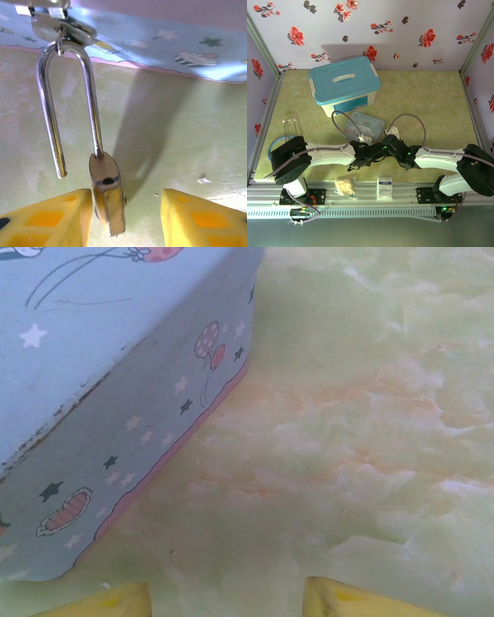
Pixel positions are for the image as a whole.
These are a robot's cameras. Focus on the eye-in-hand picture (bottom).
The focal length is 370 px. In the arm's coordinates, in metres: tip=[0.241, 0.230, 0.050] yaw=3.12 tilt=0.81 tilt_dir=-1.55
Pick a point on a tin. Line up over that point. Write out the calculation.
Tin: at (37, 374)
Where the gripper would land: (232, 597)
Error right in the picture ≈ -0.038 m
Error up in the picture ≈ 0.044 m
Picture right, in the arm's axes = (cos(yaw), sin(yaw)) = (cos(3.12), sin(3.12)) = (-1.000, 0.022)
Picture up, in the arm's axes = (-sin(yaw), cos(yaw)) = (-0.022, -1.000)
Move = error right × picture right + error up × picture up = -0.038 × (-1.000, 0.022) + 0.044 × (-0.022, -1.000) = (0.037, -0.045) m
New position = tip + move = (0.241, 0.230) + (0.037, -0.045) = (0.278, 0.185) m
Distance to move = √(0.037² + (-0.045)²) = 0.058 m
Lined up to begin with (within 0.02 m)? 0.058 ≥ 0.02, so no
